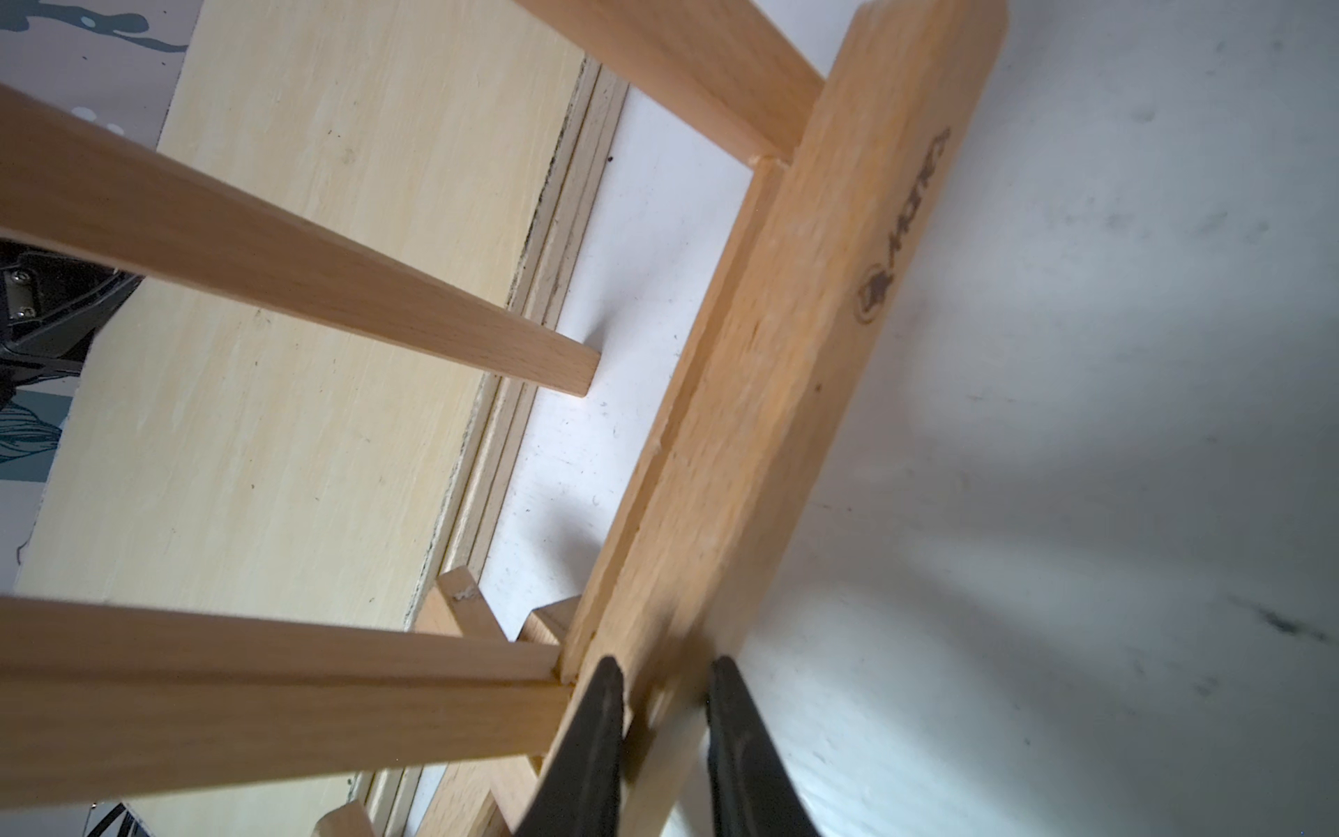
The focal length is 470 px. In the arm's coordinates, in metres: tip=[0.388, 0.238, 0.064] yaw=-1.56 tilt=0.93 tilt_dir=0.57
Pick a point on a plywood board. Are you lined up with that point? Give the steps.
Plywood board: at (258, 460)
Going straight down, the gripper lands at: (668, 681)
Error right in the picture ≈ -0.302 m
Error up in the picture ≈ 0.073 m
Picture right, in the arm's axes = (cos(yaw), sin(yaw)) = (cos(-1.56), sin(-1.56)) = (0.011, -1.000)
Picture up, in the arm's axes = (-sin(yaw), cos(yaw)) = (1.000, 0.011)
Move = error right · picture right + error up · picture up = -0.302 · (0.011, -1.000) + 0.073 · (1.000, 0.011) = (0.070, 0.303) m
New position = tip + move = (0.388, 0.238) + (0.070, 0.303) = (0.458, 0.541) m
Length of the move = √(0.070² + 0.303²) = 0.311 m
Lined up (within 0.02 m)? 0.311 ≥ 0.02, so no
